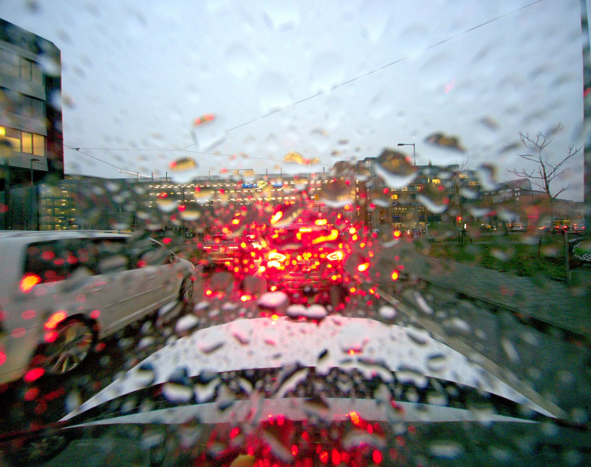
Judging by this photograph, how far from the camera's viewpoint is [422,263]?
9.28 metres

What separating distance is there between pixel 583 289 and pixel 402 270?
165 inches

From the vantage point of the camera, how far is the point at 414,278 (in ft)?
24.0

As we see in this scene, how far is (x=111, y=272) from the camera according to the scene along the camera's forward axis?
3020mm

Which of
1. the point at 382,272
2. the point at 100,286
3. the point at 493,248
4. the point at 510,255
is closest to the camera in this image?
the point at 100,286

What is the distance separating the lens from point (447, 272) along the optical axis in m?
7.29

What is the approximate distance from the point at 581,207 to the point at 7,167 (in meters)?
38.8

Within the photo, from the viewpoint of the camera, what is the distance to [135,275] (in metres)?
3.47

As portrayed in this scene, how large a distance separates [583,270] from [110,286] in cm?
919

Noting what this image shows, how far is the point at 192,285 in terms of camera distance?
5340 millimetres

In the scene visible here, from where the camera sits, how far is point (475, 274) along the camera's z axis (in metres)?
6.67

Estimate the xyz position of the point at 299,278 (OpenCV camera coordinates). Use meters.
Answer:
(0.00, 0.97, 4.74)

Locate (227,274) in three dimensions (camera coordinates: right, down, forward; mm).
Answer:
(-3218, 1852, 9864)

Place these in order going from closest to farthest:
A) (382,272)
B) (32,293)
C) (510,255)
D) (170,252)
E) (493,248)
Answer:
(32,293) → (170,252) → (382,272) → (510,255) → (493,248)

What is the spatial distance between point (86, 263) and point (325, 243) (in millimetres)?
3866

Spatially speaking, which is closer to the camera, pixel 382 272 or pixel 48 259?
pixel 48 259

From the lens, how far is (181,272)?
4812 mm

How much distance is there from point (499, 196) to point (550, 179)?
3098cm

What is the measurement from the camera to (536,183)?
845 centimetres

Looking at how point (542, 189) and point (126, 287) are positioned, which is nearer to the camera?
point (126, 287)

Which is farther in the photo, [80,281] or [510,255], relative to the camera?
[510,255]

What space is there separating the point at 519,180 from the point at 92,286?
13.0 metres

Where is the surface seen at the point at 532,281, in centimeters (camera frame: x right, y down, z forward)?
(599, 124, 568)
